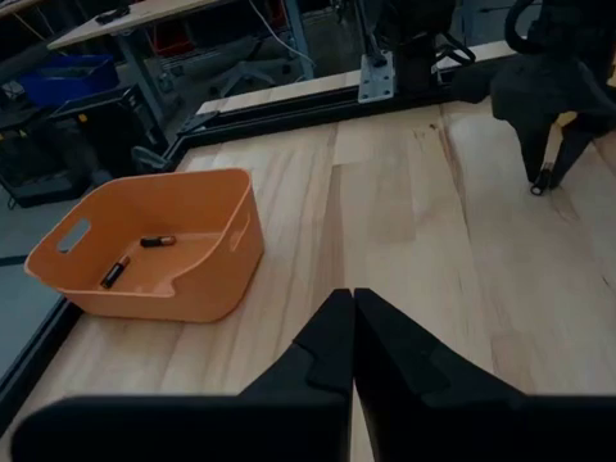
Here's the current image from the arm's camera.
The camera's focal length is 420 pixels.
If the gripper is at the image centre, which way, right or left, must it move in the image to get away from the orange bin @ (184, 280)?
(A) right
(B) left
A
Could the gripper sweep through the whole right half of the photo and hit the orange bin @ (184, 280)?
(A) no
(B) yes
A
